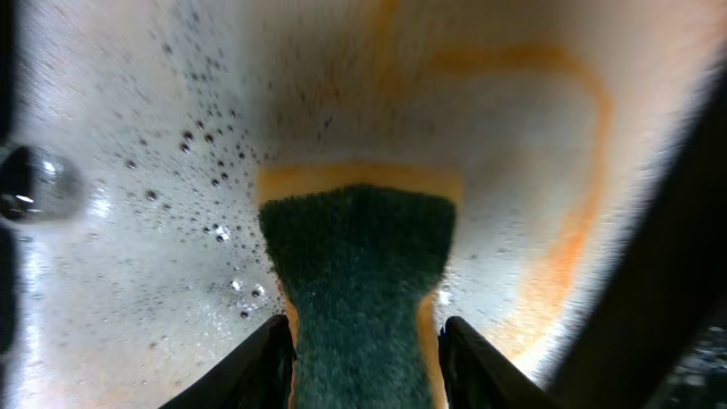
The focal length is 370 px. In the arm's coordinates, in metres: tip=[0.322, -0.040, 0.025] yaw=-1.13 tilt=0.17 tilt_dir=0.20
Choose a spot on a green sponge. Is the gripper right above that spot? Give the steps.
Green sponge: at (358, 273)
Going straight down, the gripper lands at: (360, 296)
Offset right in the picture ≈ -0.001 m
Offset up in the picture ≈ 0.008 m
Picture right, in the arm's axes = (cos(yaw), sin(yaw)) = (cos(-1.13), sin(-1.13)) = (0.427, -0.904)
Picture up, in the arm's axes = (-sin(yaw), cos(yaw)) = (0.904, 0.427)
Move = offset right * picture right + offset up * picture up = -0.001 * (0.427, -0.904) + 0.008 * (0.904, 0.427) = (0.007, 0.004) m
Target = tip + move = (0.322, -0.040) + (0.007, 0.004) = (0.329, -0.036) m
Distance to move = sqrt(0.007^2 + 0.004^2) = 0.008 m
Lined up (within 0.02 m)? 0.008 < 0.02, so yes
